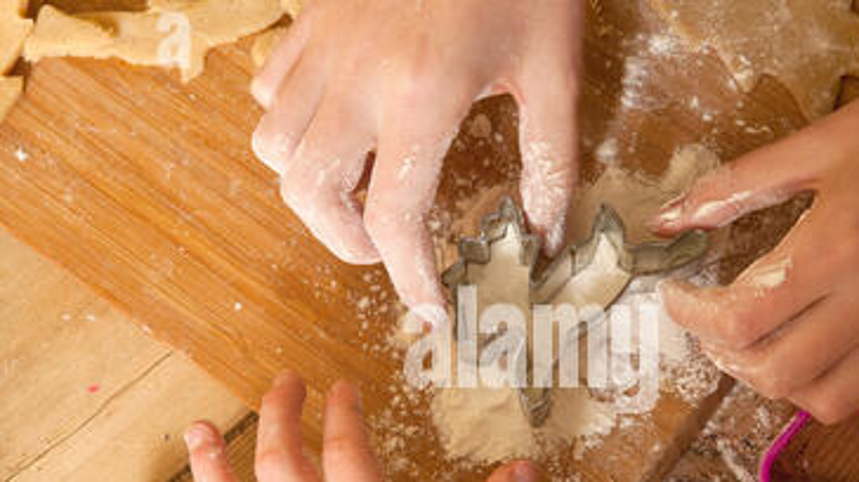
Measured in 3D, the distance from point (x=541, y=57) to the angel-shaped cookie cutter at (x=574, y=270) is 7 centimetres.
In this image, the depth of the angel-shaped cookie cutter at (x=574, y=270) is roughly 53 centimetres.
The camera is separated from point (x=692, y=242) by 52 centimetres.
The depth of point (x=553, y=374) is 53 centimetres.
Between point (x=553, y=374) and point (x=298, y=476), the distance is 9 centimetres.
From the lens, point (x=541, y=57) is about 52 centimetres away.
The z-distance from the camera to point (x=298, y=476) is 51 centimetres.
